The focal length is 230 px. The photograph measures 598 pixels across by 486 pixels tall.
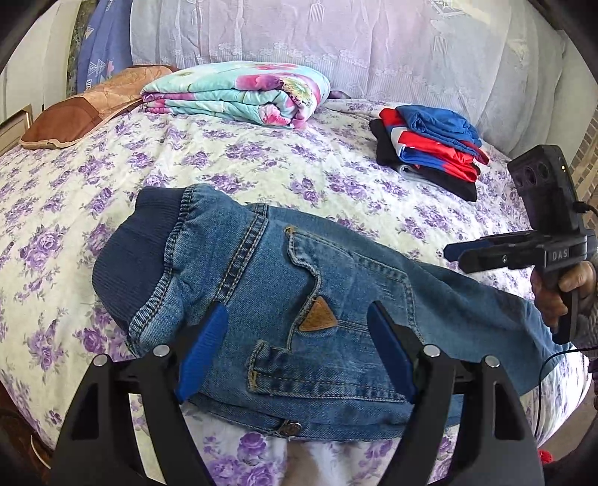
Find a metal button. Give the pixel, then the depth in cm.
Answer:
[289,427], 8.9 cm

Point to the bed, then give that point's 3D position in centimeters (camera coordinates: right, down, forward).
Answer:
(262, 164), at (-4.6, -11.1, 29.5)

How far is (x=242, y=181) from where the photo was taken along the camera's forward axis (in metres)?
0.258

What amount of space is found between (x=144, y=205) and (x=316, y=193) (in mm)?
211

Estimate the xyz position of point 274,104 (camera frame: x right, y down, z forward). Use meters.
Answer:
(-0.045, -0.297, 0.415)

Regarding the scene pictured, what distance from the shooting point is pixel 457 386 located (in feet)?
0.183

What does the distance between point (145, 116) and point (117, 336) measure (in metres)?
0.505

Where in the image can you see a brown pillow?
(82,112)

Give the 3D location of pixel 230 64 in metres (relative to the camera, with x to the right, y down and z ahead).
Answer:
(-0.202, -0.558, 0.519)

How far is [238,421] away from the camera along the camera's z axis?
0.292ft

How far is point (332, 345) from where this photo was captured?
125mm

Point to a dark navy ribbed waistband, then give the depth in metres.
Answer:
(138, 257), 0.105 metres

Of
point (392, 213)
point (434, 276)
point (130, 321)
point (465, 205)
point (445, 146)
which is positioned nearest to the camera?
point (130, 321)

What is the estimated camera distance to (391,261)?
178mm

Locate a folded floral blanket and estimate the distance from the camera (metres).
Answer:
(239, 93), 0.402 metres

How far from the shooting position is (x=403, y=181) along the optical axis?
404 mm

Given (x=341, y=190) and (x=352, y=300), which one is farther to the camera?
(x=341, y=190)

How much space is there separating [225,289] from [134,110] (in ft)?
1.937

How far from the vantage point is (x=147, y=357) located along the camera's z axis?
0.211 ft

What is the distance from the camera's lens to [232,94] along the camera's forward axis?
1.317 feet

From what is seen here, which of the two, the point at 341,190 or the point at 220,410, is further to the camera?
the point at 341,190

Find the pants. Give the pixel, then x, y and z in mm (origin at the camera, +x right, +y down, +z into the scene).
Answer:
(299,314), at (2, 38, 125)

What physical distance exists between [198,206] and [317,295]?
0.088 metres
